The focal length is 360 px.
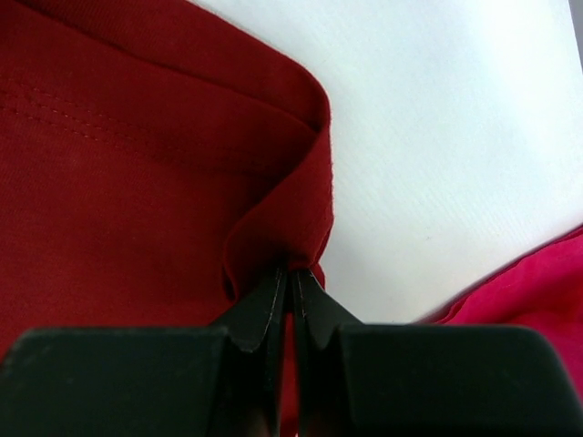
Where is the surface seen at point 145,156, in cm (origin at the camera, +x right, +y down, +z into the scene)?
(-4.6, -2.0, 11.6)

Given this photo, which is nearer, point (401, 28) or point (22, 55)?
point (22, 55)

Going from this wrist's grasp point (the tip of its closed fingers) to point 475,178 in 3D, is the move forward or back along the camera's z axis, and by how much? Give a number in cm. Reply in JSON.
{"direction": "forward", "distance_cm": 2.8}

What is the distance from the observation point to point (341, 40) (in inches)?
4.73

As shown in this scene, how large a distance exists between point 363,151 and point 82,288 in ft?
0.380

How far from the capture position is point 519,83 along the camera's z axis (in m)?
0.161

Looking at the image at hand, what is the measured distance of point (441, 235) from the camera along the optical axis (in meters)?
0.186

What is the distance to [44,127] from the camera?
102 millimetres

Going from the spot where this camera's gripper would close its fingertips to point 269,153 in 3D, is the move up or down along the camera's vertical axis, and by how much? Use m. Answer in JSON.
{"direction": "up", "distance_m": 0.043}

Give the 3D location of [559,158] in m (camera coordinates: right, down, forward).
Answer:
(0.152, -0.032, 0.198)

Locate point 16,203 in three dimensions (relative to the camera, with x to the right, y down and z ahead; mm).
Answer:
(-82, -4, 107)

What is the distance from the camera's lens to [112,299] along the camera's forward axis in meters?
0.131

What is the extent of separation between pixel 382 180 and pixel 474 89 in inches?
2.18

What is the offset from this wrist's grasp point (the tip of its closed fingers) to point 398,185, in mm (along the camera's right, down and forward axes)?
(49, -35, 10)

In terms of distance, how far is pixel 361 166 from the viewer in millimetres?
146

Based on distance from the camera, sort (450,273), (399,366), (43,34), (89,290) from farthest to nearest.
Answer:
(450,273)
(89,290)
(43,34)
(399,366)

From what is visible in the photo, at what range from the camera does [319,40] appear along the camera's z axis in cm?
11.7

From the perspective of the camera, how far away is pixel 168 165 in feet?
0.392

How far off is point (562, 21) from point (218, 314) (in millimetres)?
195

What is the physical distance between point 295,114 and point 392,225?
7.5 centimetres

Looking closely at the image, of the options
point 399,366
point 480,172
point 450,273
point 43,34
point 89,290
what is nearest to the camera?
point 399,366

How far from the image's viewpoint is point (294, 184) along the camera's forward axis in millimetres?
128

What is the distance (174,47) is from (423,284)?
168 mm

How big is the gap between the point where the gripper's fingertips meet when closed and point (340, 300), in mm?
43

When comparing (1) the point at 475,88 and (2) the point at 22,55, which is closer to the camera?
(2) the point at 22,55
